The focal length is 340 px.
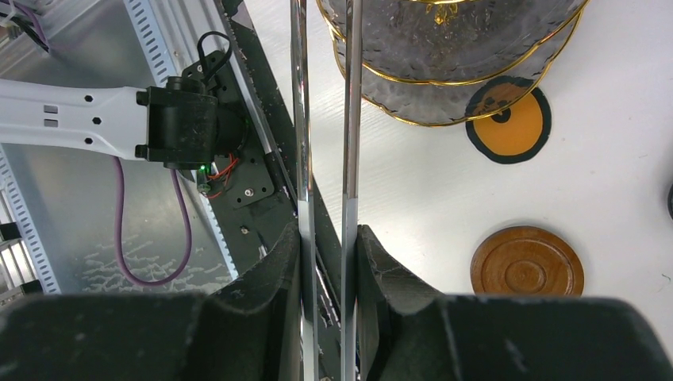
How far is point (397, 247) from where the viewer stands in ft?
1.344

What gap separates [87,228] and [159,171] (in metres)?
0.179

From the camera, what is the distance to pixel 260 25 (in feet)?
1.403

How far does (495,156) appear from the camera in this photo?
1.204ft

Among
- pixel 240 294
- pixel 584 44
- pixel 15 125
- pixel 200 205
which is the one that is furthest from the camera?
pixel 200 205

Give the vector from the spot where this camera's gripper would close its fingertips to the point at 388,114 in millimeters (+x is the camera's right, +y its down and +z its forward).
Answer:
(58, -97, 210)

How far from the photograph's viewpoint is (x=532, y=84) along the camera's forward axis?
0.321 metres

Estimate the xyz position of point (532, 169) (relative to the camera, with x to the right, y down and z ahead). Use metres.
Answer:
(0.208, -0.023, 0.359)

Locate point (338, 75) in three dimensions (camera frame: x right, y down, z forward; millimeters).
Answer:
(5, -138, 406)

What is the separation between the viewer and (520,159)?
361 mm

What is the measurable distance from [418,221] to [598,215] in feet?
0.587

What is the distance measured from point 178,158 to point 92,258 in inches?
14.40

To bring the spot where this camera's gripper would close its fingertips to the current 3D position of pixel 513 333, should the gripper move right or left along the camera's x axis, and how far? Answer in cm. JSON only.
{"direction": "right", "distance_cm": 1.8}

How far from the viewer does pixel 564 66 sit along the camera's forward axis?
34.0 cm

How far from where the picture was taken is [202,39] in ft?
1.341

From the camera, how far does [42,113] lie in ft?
0.861

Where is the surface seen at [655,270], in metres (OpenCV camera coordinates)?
(0.318, 0.078, 0.337)

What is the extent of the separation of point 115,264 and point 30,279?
0.201 m

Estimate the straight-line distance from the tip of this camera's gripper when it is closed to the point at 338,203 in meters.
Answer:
0.276

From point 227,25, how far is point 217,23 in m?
0.012

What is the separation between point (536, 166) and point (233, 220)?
370 mm

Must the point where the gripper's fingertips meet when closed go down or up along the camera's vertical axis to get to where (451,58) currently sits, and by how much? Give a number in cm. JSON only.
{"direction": "up", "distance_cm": 11.0}

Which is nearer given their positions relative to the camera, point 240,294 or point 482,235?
point 240,294

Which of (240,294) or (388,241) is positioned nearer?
(240,294)

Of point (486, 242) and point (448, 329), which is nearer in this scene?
point (448, 329)

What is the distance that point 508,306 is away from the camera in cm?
3.4

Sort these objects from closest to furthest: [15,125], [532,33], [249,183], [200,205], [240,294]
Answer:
1. [240,294]
2. [532,33]
3. [15,125]
4. [249,183]
5. [200,205]
